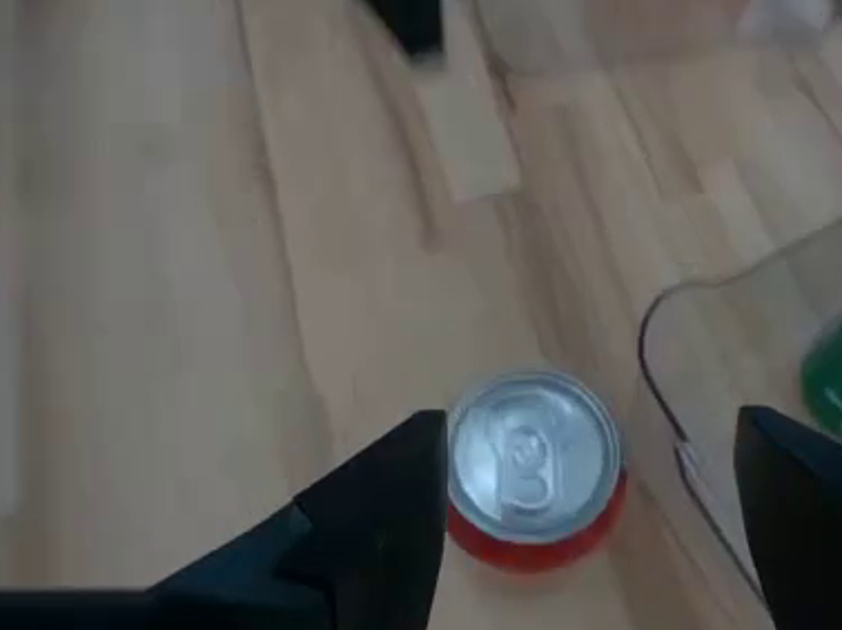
Suppose you drive the end effector forward by 60 mm. Would you still come up short of the red soda can at (535, 468)?
A) No
B) Yes
B) Yes
How much should the hand move in the plane normal to the approach direction to point right at the red soda can at (535, 468)?
A) left by 3 mm, then down by 64 mm
B) left by 3 mm, then up by 64 mm
A) left by 3 mm, then down by 64 mm
